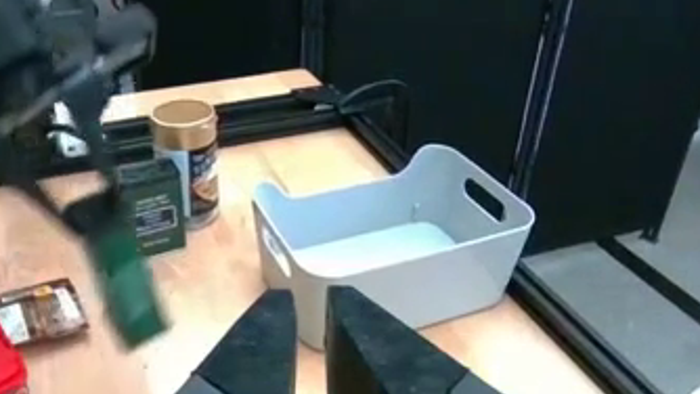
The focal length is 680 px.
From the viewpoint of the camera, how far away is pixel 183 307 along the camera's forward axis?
1.769ft

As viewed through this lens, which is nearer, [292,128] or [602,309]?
[292,128]

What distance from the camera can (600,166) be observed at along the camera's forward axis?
1.93 meters

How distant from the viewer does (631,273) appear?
2020 millimetres

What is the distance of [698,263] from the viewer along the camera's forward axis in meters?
2.10

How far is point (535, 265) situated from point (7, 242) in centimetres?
166.0

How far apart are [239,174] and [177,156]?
0.446 ft

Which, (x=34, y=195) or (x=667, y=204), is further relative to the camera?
(x=667, y=204)

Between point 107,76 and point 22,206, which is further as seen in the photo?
point 22,206

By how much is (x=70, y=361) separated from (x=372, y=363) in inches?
18.29

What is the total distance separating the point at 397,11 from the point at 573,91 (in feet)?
1.75

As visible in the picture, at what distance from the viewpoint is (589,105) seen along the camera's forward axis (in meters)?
1.79

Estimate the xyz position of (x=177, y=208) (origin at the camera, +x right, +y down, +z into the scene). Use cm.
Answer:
(-15.2, 1.0, 57.8)

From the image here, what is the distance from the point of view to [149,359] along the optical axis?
1.602 feet

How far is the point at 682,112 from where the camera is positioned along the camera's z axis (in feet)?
6.32

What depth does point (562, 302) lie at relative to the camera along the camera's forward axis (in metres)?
0.56

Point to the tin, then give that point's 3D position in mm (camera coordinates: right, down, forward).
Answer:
(126, 281), at (-126, 48, 368)

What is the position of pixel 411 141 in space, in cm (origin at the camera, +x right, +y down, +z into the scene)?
(13.9, -13.3, 166.3)
